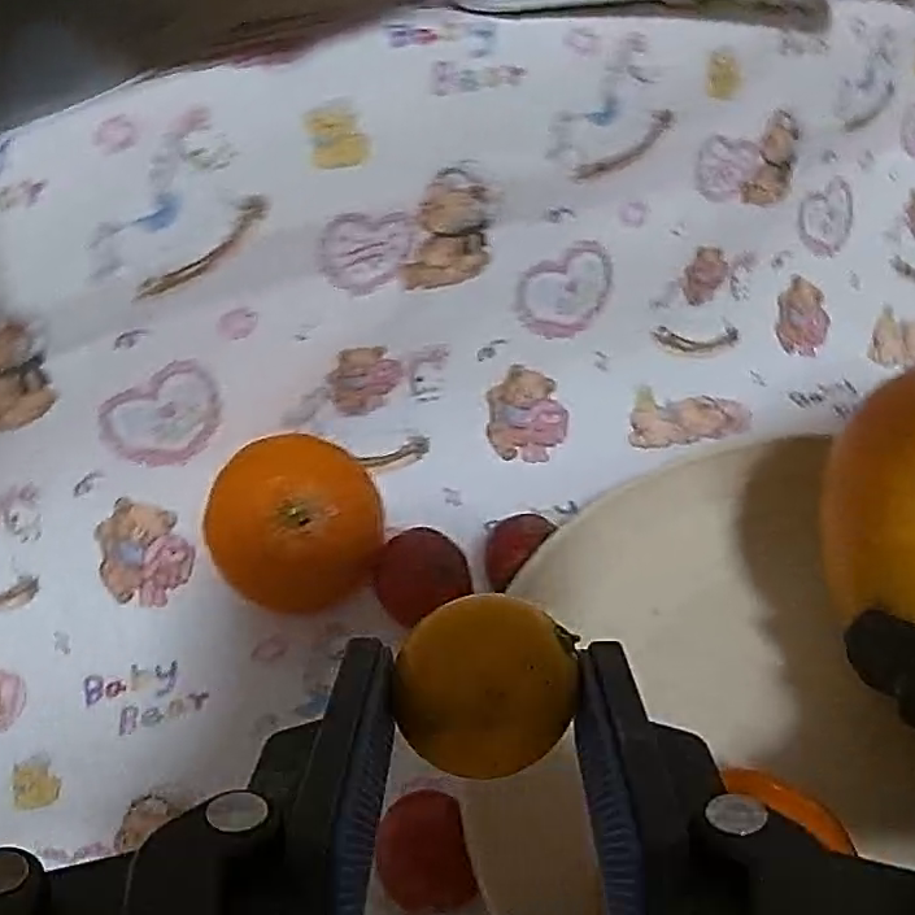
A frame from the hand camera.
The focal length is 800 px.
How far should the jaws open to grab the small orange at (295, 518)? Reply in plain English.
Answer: About 4.9 cm, judging by the image.
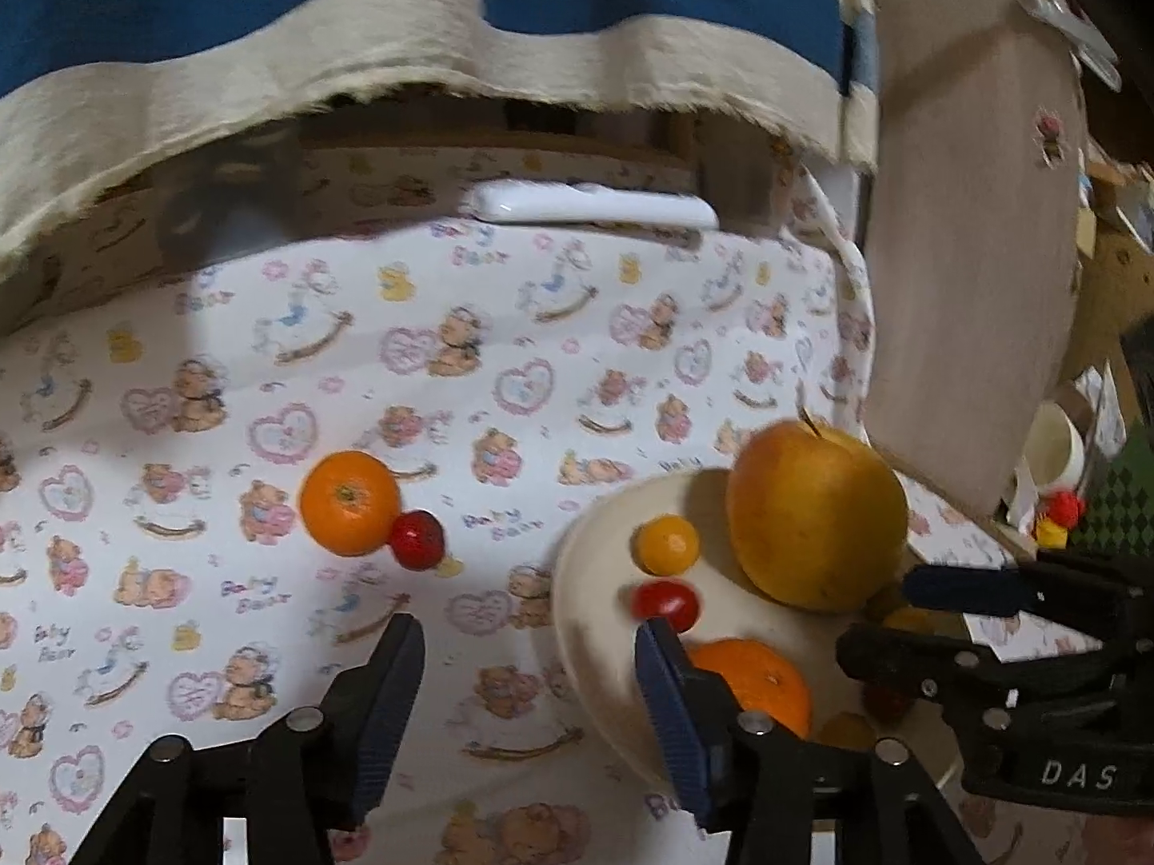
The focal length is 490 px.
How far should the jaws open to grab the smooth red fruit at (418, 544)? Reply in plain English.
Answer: About 2.6 cm, judging by the image.
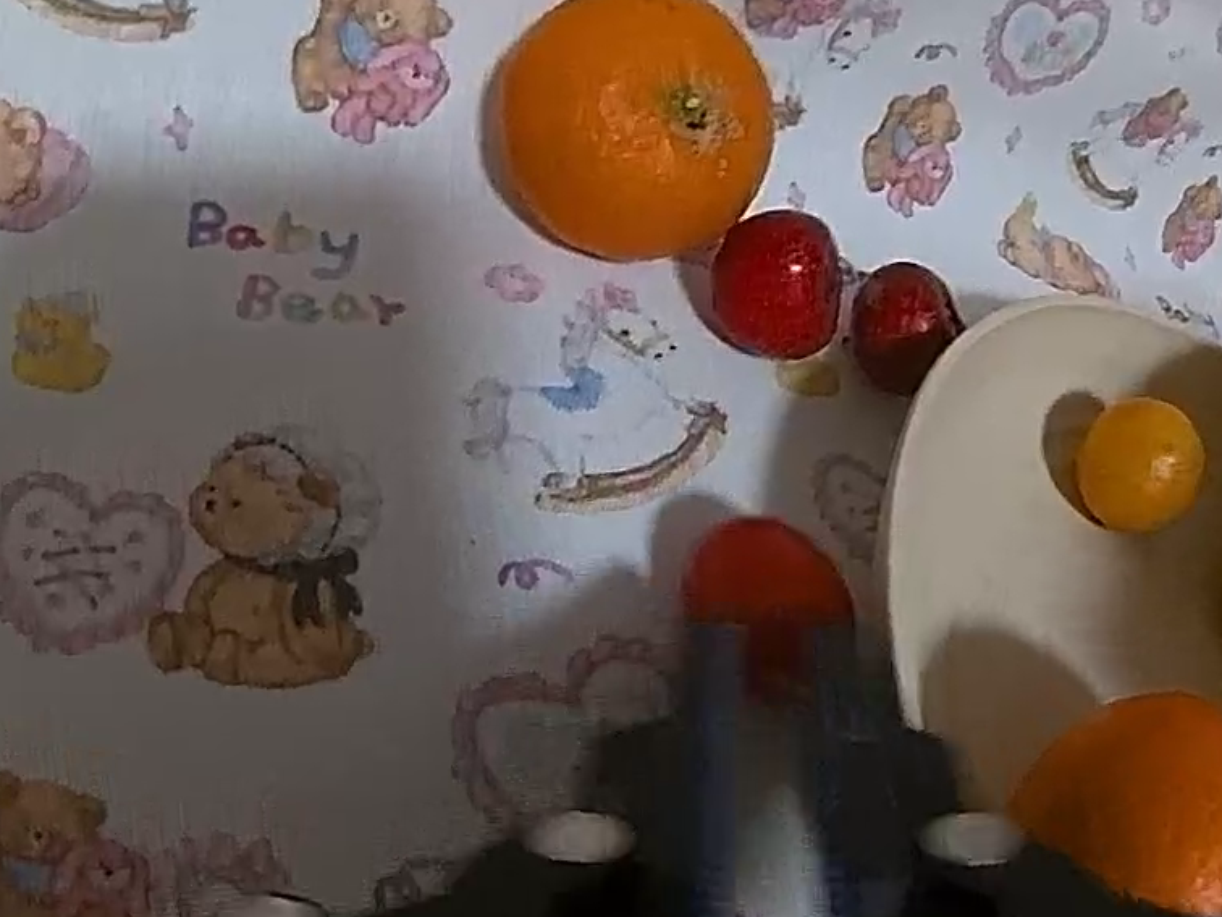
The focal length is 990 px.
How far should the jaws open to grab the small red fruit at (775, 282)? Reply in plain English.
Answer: About 2.3 cm, judging by the image.
